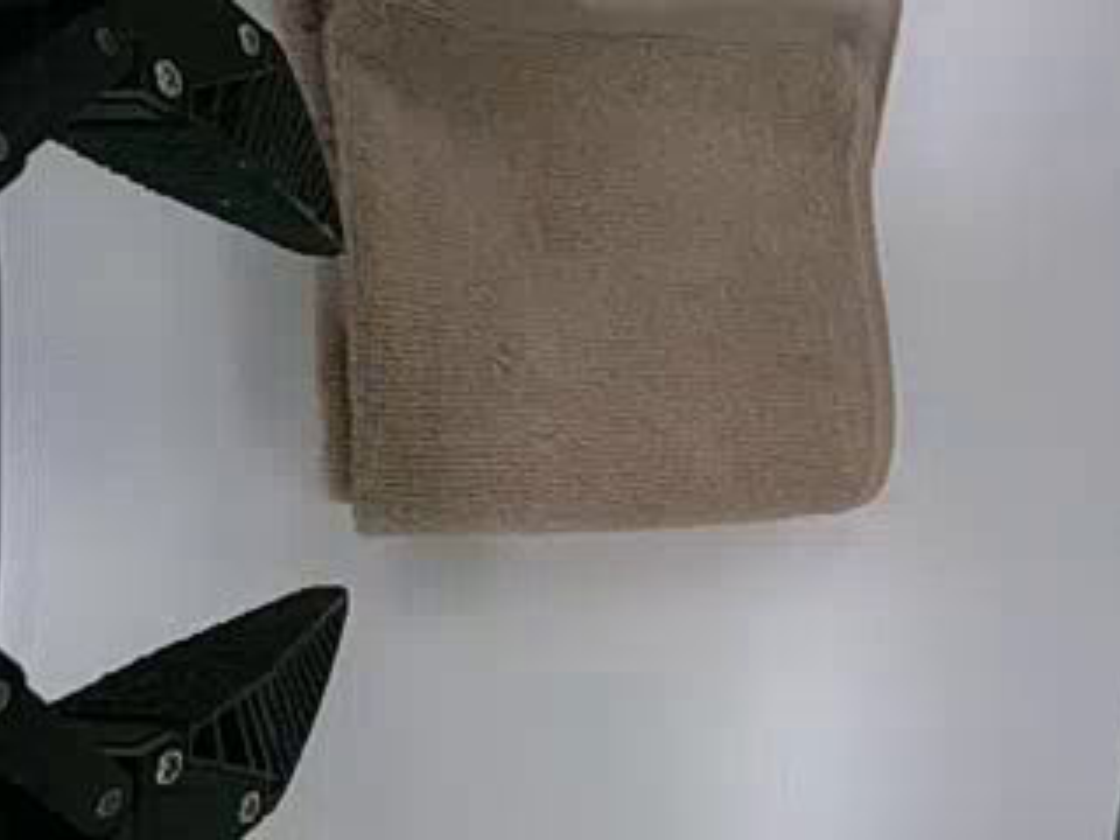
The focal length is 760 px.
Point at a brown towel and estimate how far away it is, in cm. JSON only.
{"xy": [603, 369], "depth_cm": 24.0}
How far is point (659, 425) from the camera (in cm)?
24.5
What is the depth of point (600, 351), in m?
0.241
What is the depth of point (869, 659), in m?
0.309
